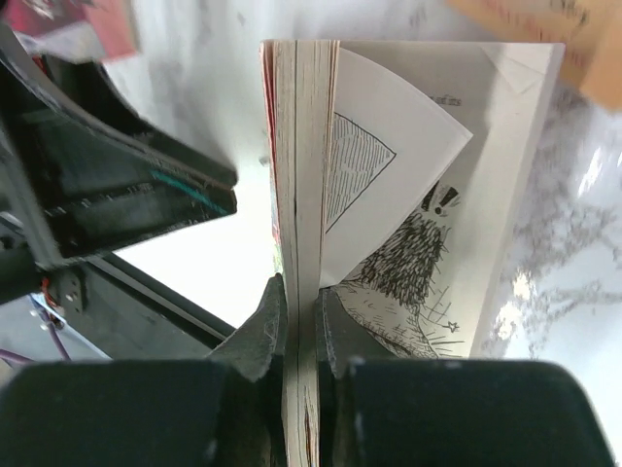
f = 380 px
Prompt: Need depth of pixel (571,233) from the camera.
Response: Roughly 17.9 centimeters

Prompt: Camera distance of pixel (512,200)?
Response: Roughly 16.8 centimeters

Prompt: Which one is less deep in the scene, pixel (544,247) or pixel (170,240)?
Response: Pixel (544,247)

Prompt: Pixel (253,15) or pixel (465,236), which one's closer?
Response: Pixel (465,236)

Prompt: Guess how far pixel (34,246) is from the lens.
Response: Roughly 15.8 centimeters

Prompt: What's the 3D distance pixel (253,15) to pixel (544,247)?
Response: Roughly 21.0 centimeters

